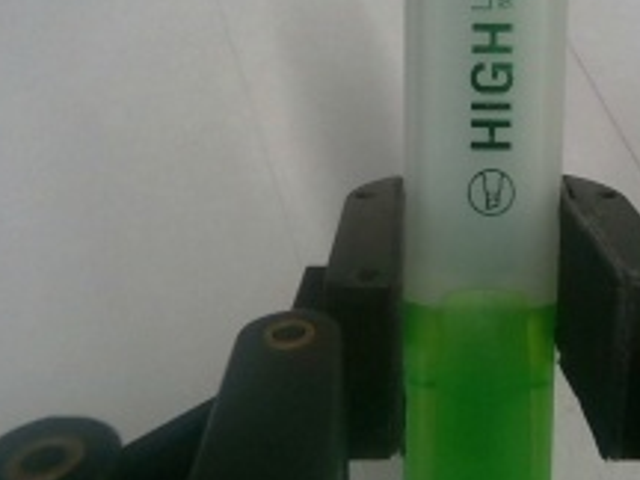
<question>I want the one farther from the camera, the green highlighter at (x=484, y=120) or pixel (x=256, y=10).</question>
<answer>Pixel (x=256, y=10).</answer>
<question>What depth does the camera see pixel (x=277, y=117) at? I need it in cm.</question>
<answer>18.3 centimetres.</answer>
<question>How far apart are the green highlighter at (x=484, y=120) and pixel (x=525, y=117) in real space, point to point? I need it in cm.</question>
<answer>0.5 centimetres.</answer>
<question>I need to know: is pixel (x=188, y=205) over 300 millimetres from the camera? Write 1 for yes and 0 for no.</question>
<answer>0</answer>
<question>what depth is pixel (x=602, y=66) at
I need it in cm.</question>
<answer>17.0 centimetres.</answer>
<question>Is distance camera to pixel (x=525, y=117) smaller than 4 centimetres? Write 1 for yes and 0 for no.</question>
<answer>0</answer>
